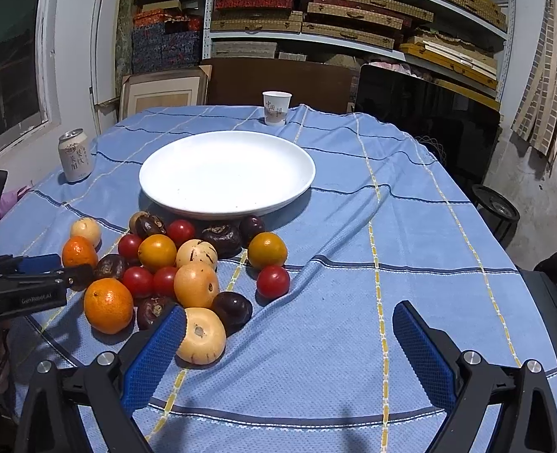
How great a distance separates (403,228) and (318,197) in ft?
0.42

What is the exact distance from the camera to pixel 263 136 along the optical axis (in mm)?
448

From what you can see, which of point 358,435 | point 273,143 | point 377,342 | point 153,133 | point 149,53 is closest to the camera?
point 358,435

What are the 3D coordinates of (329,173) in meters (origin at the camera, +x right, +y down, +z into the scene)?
(0.088, -0.092, 0.431)

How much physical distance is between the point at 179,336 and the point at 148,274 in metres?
0.13

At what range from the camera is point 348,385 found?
0.16m

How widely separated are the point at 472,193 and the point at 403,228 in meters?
1.24

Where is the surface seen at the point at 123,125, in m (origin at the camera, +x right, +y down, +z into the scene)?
(-0.450, -0.291, 0.599)

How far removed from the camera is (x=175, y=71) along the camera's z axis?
51.07 inches

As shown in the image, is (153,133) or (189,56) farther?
(189,56)

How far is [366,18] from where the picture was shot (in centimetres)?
99.4

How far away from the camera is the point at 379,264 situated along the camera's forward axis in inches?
10.47

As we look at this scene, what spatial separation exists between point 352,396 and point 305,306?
91 mm

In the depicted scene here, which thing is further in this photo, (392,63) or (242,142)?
(392,63)

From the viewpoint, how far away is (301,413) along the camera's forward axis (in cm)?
14.1

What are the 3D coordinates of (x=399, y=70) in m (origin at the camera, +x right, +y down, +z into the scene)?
(0.697, -0.926, 1.180)

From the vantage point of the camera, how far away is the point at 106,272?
8.06 inches

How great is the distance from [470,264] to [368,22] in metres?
1.43

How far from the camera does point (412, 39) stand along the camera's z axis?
107.6cm

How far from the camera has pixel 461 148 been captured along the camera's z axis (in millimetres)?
1260

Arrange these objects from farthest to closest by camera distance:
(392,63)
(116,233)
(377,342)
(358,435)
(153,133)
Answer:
1. (392,63)
2. (153,133)
3. (116,233)
4. (377,342)
5. (358,435)

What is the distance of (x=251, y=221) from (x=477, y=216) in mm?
375

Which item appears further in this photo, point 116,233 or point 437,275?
point 116,233
